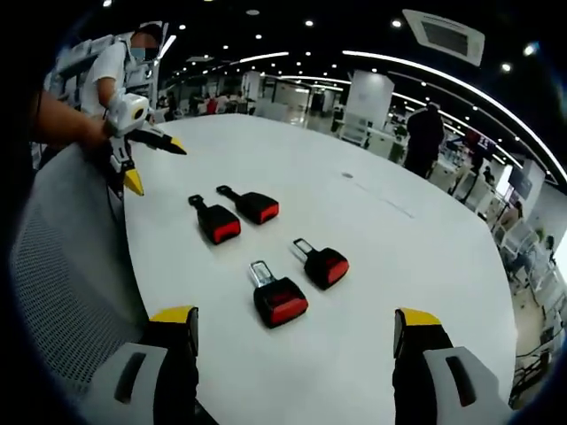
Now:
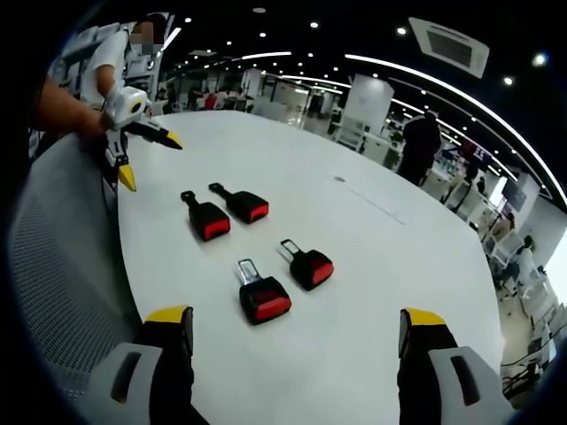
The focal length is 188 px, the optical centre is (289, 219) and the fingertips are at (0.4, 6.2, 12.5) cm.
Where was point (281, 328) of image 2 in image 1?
[297, 330]
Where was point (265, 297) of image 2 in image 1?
[280, 299]
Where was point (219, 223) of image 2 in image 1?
[229, 226]
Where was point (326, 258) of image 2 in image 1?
[340, 255]
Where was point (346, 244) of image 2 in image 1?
[357, 241]
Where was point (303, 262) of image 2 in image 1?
[317, 261]
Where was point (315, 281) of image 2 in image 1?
[331, 279]
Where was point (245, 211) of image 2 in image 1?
[255, 212]
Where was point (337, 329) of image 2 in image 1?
[353, 329]
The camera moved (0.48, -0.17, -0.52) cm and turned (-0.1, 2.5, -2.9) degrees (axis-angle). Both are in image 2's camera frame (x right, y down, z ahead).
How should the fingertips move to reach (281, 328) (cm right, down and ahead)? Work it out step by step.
Same point in image 1: (297, 330)
Lens distortion: too large to triangulate
Depth: about 20.0 cm
Right of the camera: about -1.0 cm
Down from the camera: about 13.2 cm
From the fingertips = (right, down, depth) - fingertips = (-1.0, 13.2, 20.0) - (0.4, 6.2, 12.5) = (-1.4, 7.0, 7.5) cm
If I closed now, would that point be between the fingertips? no
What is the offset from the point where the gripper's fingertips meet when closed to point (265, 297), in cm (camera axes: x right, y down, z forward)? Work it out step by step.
Same point in image 1: (280, 299)
Lens distortion: small
Corrected for the turn = (280, 299) rotated by (0.1, -2.5, 2.9) degrees = (268, 298)
Parallax in x = 268 - 265 = 3 px, too small to triangulate
Depth: about 20.1 cm
Right of the camera: about -2.7 cm
Down from the camera: about 8.9 cm
From the fingertips = (right, down, depth) - fingertips = (-2.7, 8.9, 20.1) - (0.4, 6.2, 12.5) = (-3.1, 2.7, 7.6) cm
If I closed now, would that point be between the fingertips? no
